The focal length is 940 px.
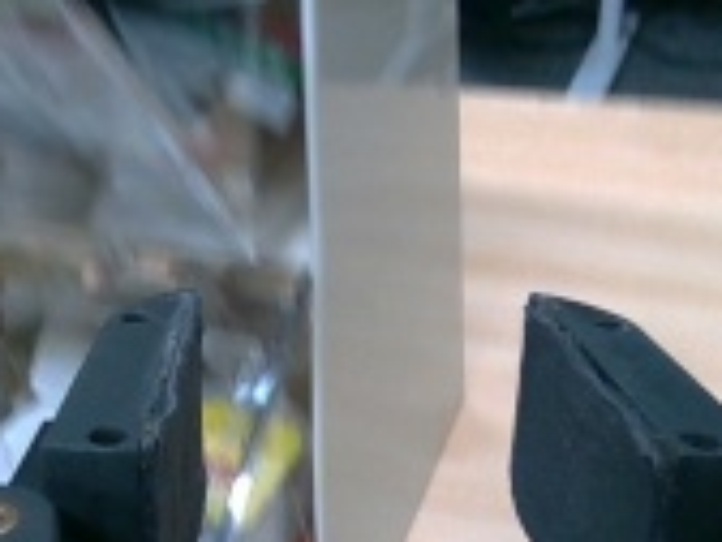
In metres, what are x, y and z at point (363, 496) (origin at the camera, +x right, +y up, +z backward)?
(0.000, -0.058, -0.236)

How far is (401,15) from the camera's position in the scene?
21.1 centimetres

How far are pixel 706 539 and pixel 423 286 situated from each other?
0.600ft

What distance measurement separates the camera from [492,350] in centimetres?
34.5

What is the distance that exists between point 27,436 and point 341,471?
3.06 inches

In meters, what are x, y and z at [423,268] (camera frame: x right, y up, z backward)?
(0.016, 0.000, -0.254)

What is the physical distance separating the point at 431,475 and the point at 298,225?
0.473 ft

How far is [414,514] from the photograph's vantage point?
0.29 m

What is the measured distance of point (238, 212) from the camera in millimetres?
176

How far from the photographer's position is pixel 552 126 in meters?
0.46

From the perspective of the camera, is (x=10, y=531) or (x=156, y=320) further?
(x=156, y=320)

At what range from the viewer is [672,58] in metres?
1.87

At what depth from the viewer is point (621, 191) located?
1.363 ft

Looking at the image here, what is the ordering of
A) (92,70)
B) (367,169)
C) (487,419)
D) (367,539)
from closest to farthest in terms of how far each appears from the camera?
(92,70) < (367,169) < (367,539) < (487,419)

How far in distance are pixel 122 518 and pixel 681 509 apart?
0.144 feet

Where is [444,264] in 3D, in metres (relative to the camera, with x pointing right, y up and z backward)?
(0.024, 0.001, -0.277)

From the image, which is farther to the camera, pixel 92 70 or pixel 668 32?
pixel 668 32

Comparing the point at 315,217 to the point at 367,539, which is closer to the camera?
the point at 315,217

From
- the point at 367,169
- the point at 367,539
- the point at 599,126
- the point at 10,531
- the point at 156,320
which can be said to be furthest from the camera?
the point at 599,126

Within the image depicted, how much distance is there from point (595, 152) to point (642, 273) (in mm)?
89

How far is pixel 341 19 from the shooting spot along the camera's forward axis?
0.581ft

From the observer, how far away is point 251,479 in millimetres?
208

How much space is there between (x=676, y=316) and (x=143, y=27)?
24.8 cm
